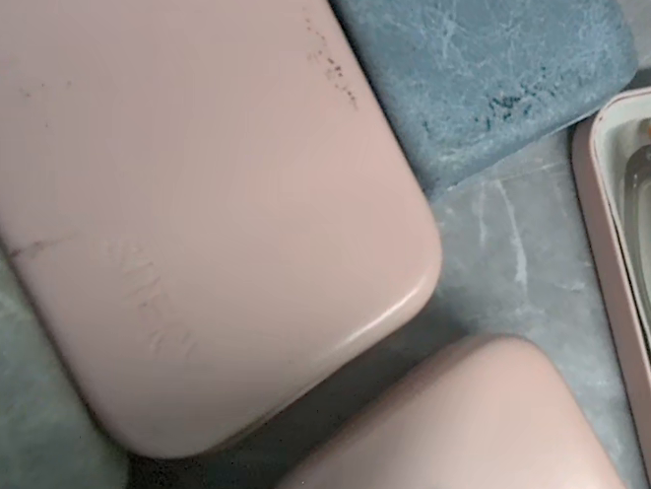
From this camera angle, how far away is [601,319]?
0.566 feet

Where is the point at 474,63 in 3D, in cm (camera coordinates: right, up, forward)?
(3.2, 3.7, 14.0)

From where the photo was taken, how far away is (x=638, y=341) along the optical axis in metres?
0.167

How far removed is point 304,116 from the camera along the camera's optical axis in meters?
0.137

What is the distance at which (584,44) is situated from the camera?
144 mm

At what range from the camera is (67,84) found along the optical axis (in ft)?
0.435

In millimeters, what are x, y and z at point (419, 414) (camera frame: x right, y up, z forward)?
(19, -31, 133)

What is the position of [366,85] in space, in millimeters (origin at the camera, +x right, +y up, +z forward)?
(9, 31, 140)

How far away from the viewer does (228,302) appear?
133 millimetres

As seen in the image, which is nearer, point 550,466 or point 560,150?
point 550,466

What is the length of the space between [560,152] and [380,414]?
86mm

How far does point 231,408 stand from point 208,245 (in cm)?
2.7

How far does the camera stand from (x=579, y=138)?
0.176m

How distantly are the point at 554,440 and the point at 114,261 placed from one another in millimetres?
89

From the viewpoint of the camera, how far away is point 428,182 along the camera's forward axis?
144mm

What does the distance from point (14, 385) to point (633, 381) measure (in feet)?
0.446

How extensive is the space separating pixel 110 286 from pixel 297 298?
0.030 meters

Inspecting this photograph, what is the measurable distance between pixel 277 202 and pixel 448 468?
0.058 metres

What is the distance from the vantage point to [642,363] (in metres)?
0.167
